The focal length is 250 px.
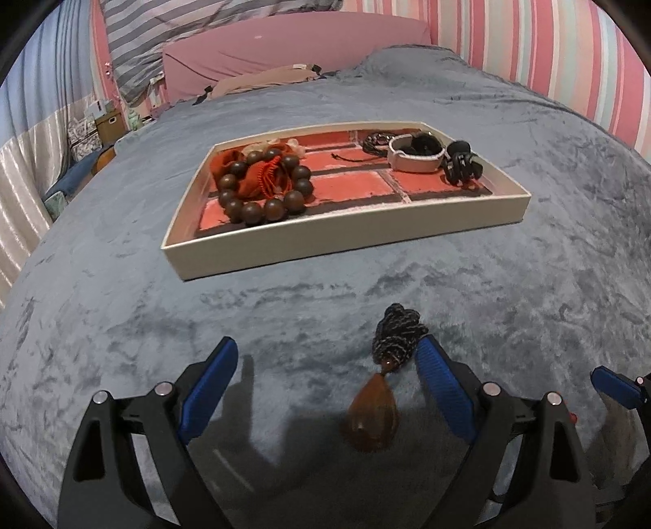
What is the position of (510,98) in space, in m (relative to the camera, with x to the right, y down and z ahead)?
(0.514, -0.470, 0.432)

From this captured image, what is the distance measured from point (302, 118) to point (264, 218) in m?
0.39

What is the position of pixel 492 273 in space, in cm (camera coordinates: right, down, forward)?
(12.7, 0.5, 16.1)

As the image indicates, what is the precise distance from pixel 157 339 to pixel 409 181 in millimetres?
281

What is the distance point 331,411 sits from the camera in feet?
0.35

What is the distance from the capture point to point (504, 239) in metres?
0.19

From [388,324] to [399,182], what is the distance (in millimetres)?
183

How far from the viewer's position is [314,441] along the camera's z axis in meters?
0.10

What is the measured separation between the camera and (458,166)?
0.777 feet

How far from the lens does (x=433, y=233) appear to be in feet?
0.62

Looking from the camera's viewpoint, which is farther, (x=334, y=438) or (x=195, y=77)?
(x=195, y=77)

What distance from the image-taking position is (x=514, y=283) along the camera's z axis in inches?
6.04

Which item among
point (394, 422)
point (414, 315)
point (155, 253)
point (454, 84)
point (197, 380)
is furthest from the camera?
point (454, 84)

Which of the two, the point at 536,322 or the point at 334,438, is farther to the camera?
the point at 536,322

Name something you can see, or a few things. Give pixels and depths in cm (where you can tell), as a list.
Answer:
- coiled dark cord [396,333]
- amber drop pendant [374,414]: 9.8 cm
- cream tray [346,240]: 17.6 cm
- white bangle [413,160]
- wooden bead bracelet [265,183]

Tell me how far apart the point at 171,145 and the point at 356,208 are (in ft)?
1.82

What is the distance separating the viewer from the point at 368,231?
0.569 feet

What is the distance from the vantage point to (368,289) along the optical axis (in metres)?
0.16
